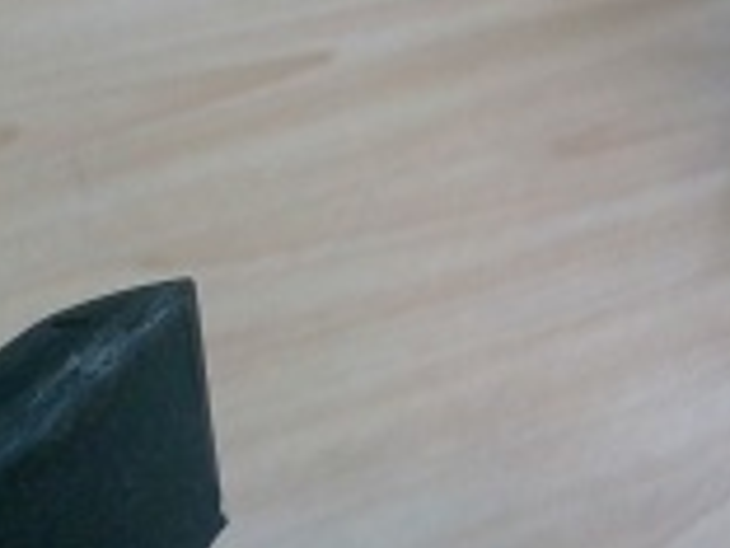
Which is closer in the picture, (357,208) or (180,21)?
(357,208)

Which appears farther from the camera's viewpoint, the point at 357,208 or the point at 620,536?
the point at 357,208

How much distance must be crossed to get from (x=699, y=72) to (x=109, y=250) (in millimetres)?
144

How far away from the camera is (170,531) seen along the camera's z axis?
8.7cm

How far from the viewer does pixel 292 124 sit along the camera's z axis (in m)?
0.245

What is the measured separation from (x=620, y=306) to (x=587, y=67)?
0.257ft

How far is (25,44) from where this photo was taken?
0.890 feet

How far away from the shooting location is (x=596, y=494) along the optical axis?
0.567 ft

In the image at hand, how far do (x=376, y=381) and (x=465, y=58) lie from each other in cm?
10.0

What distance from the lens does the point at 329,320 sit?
0.205 m

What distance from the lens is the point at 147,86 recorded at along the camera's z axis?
0.257 meters

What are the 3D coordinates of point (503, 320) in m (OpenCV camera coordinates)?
(0.028, 0.009, 0.201)

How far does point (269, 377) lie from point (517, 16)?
126 millimetres

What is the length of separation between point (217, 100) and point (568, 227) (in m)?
0.090

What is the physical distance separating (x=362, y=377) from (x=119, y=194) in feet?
0.238

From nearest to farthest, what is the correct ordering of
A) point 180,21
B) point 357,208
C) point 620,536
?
point 620,536 → point 357,208 → point 180,21

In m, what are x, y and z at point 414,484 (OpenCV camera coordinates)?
(0.009, 0.037, 0.178)

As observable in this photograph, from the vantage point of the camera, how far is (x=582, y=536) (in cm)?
16.8

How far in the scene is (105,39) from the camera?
0.888ft

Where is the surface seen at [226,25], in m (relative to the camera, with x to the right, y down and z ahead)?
(-0.033, -0.062, 0.272)

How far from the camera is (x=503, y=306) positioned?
20.3 centimetres

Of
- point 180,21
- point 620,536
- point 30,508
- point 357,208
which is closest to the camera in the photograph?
point 30,508
